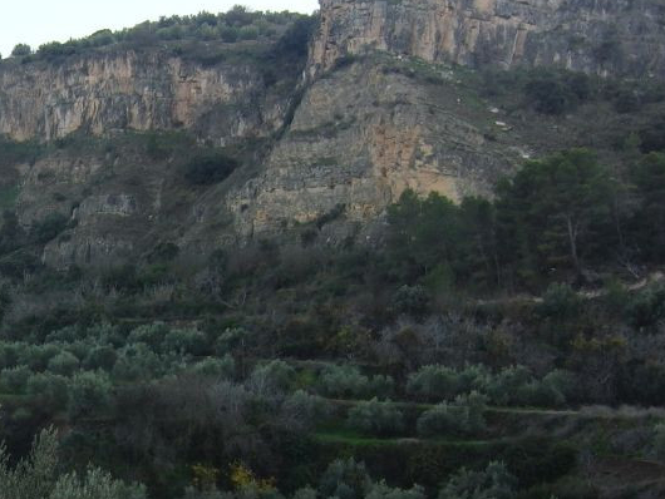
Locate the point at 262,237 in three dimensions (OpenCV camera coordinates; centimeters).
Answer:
(-334, -57, 4935)

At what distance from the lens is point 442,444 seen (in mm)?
26024

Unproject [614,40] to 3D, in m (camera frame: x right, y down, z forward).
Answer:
(15.30, -11.33, 56.81)

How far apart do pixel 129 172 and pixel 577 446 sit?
4194 centimetres

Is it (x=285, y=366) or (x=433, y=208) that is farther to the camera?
(x=433, y=208)

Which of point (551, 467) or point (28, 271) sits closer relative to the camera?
point (551, 467)

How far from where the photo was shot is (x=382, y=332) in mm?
35246

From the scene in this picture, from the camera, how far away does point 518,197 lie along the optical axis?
38882 mm

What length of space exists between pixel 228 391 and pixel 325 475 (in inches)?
167

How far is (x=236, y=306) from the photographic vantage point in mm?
42908

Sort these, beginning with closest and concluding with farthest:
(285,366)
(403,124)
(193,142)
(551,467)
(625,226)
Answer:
(551,467) → (285,366) → (625,226) → (403,124) → (193,142)

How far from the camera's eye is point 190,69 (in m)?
65.7

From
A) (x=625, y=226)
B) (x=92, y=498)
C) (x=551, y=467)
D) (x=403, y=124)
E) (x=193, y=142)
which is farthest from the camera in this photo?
(x=193, y=142)

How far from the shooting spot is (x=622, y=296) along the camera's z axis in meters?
32.5

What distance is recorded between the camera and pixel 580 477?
75.7ft

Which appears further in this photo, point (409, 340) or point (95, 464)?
point (409, 340)

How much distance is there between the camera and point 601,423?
2498 centimetres

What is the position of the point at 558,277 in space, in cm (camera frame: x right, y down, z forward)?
(797, 100, 3634)

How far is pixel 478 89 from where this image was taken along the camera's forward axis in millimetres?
52612

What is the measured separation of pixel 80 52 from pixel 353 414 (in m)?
48.6

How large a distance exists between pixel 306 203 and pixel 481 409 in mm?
23917

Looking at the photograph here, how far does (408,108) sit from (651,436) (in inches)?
1090

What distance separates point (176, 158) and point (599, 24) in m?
25.5
